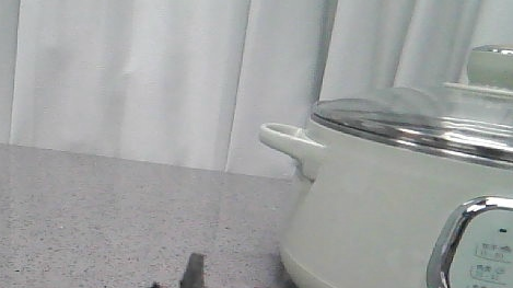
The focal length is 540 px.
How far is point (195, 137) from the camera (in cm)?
78.4
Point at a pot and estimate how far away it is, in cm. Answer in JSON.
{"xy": [412, 239], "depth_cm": 29.9}
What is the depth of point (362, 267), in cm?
32.1
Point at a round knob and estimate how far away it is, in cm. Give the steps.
Location: (501, 65)
Opposite edges: (498, 89), (503, 47)
Span in pixels = √((503 − 498)² + (89 − 47)²) = 42 px
Physical span ≈ 2.7 cm
Distance = focal length × physical span ÷ span in pixels = 540 × 2.7 ÷ 42 = 34.7 cm
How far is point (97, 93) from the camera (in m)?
0.76
